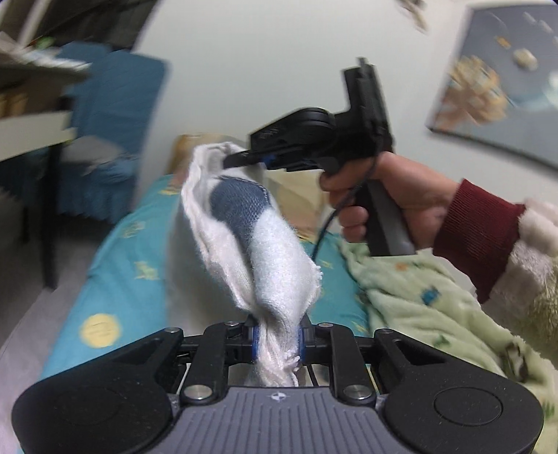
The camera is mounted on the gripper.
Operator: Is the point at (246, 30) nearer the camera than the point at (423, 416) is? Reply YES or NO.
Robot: NO
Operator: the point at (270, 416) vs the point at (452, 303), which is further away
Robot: the point at (452, 303)
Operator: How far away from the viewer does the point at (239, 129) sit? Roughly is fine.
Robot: 1367 millimetres
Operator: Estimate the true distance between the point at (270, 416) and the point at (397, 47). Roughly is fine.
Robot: 1785 millimetres
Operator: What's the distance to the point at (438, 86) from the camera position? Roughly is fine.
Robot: 1222 millimetres
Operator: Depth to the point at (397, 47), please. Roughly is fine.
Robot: 1252 millimetres
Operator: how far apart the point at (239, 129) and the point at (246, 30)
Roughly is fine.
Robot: 574 millimetres
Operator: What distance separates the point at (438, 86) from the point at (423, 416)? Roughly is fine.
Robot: 1706 millimetres
